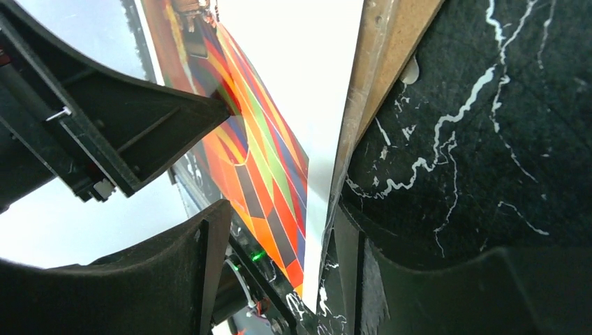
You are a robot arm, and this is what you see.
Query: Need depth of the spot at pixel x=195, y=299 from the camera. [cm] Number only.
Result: 9.7
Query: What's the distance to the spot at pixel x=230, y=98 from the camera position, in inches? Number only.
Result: 8.0
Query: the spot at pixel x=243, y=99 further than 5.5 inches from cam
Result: yes
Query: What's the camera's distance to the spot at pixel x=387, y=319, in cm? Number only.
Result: 6.9
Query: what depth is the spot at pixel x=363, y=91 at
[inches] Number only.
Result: 4.1
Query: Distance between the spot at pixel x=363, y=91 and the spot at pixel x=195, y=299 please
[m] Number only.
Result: 0.089
